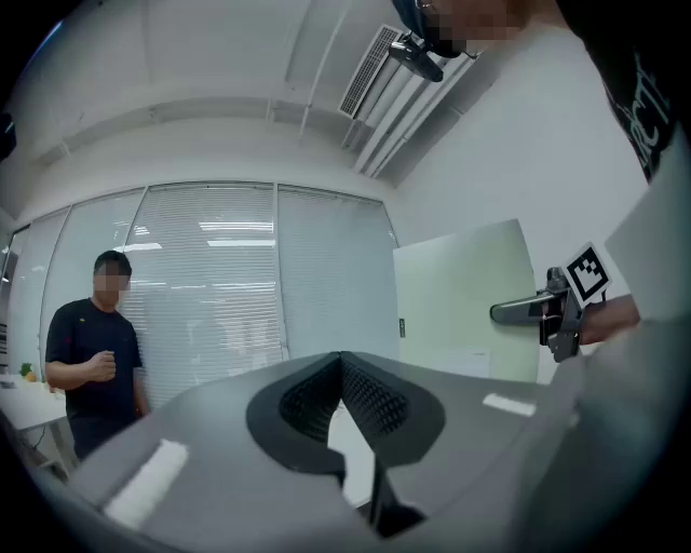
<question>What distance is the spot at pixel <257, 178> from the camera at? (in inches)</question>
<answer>43.5 inches or so.</answer>
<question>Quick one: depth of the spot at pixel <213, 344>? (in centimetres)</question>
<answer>67.9 centimetres.</answer>
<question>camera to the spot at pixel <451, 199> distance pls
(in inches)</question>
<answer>The depth is 51.9 inches.</answer>
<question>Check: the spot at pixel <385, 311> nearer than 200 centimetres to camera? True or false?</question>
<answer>true</answer>
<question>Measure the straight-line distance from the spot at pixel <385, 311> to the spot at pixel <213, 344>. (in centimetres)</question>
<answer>Roughly 112.8 centimetres in a straight line.</answer>
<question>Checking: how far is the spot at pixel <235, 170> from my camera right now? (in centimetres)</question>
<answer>108.0 centimetres or so.</answer>
